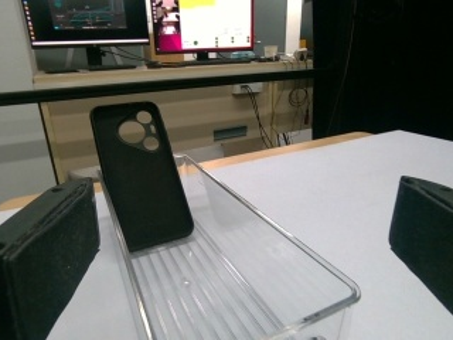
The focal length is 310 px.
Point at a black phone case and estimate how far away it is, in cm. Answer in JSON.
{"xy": [139, 173], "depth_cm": 33.2}
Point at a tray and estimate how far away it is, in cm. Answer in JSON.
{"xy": [232, 282], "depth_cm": 25.8}
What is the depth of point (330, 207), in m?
0.377
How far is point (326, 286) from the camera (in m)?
0.164
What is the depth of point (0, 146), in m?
1.237
